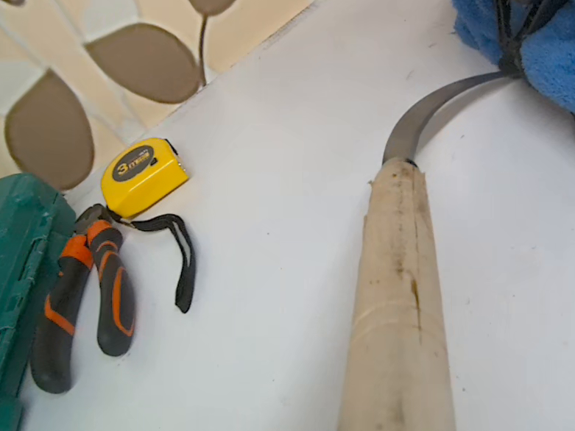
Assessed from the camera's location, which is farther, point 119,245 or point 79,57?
point 79,57

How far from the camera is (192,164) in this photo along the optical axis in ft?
1.373

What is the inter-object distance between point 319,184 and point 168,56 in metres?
0.272

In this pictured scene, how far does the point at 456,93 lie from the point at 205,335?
0.204 metres

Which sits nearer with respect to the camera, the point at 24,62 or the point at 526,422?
the point at 526,422

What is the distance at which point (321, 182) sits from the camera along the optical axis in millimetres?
320

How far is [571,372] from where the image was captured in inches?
6.77

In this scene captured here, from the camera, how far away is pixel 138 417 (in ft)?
0.903

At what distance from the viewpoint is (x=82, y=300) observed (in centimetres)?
36.6

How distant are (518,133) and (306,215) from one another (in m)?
0.134

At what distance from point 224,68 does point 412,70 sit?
25.2cm

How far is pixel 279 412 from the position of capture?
0.762 ft

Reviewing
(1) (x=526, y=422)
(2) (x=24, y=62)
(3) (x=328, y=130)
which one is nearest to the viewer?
(1) (x=526, y=422)

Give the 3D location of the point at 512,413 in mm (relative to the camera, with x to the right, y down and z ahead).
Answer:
(84, 70, 175)

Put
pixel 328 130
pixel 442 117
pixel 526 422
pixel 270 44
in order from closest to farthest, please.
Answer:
pixel 526 422 < pixel 442 117 < pixel 328 130 < pixel 270 44

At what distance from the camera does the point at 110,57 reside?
0.497 m

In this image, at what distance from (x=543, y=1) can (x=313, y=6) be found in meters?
0.318

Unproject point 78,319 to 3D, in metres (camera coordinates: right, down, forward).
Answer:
(-0.127, 0.060, 0.354)

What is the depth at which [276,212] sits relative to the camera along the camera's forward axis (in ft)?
1.064

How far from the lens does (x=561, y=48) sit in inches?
8.96

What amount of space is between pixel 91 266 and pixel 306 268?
6.92 inches

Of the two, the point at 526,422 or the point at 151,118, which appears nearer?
the point at 526,422

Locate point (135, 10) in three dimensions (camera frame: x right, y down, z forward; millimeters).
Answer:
(-134, -179, 490)
